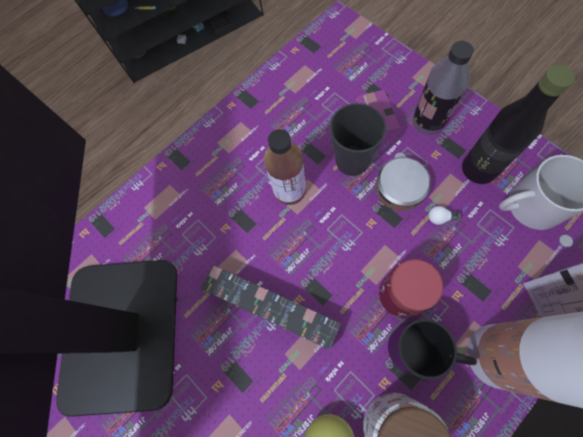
Query: The mug at (425, 349) — depth? Measure in cm.
Result: The mug at (425, 349) sits about 54.5 centimetres away.
Query: Which object, point (227, 75) or the cup at (356, 135), has more distance to the camera?
Result: The farther one is point (227, 75).
Query: What's the straight distance from the mug at (425, 349) over to the cup at (356, 135)? Measure in cm.
Result: Approximately 35.3 centimetres.
Query: What's the distance to point (567, 433) from the camera position? Measure in cm.
Result: 98.6 centimetres from the camera.
